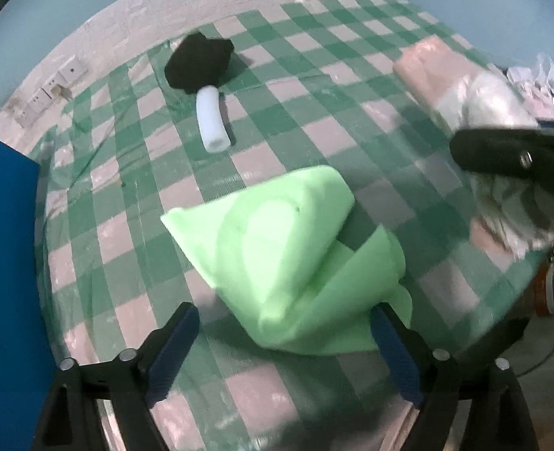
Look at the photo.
Prompt: what depth is pixel 223,292 at
Response: ~0.131 meters.

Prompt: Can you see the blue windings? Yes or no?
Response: No.

